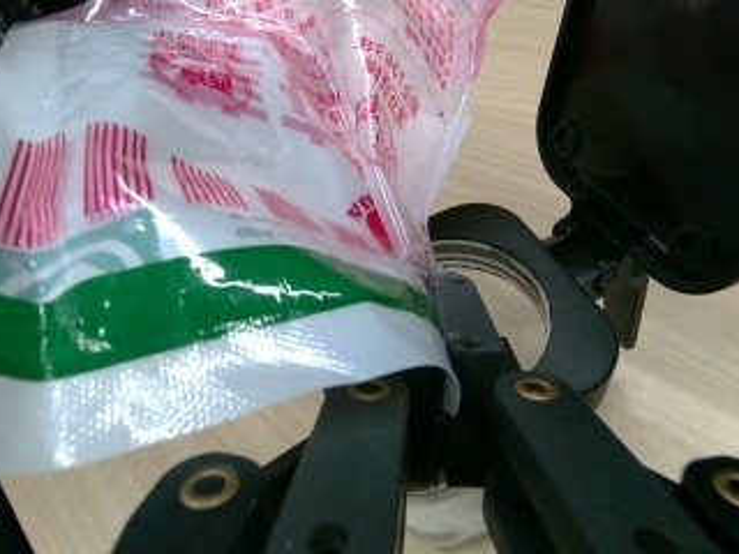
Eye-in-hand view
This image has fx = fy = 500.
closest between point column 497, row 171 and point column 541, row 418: Point column 541, row 418.
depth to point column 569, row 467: 5.5 centimeters.
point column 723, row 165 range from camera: 10.0 centimeters.
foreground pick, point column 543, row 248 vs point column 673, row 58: Point column 673, row 58.
